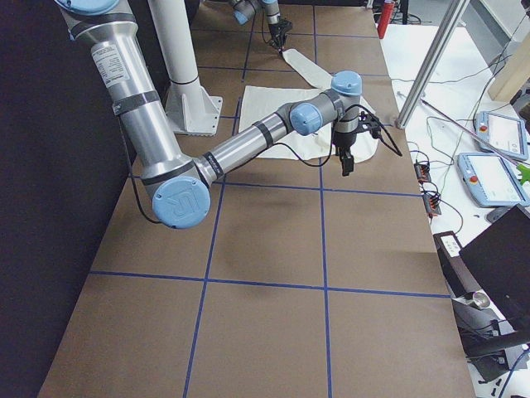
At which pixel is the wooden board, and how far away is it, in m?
(513, 75), 1.595 m
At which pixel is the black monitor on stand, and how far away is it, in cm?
(488, 278), 92.7 cm
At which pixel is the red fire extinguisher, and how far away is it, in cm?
(386, 13), 197.0 cm
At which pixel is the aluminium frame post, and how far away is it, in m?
(454, 13), 1.015 m
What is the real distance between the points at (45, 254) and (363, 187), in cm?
111.4
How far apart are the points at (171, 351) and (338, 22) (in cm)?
209.9
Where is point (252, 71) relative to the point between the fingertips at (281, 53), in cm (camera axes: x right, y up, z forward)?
-16.5, -13.7, -7.8
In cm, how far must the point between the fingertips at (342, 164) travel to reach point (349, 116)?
23.3
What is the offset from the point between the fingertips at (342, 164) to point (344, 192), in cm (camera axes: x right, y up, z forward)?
6.7, -9.2, 22.2
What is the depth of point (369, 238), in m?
1.11
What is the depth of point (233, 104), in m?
1.53
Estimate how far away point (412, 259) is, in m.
1.06
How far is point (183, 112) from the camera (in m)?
1.39
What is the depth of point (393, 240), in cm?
110.8
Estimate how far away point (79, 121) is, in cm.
98.6
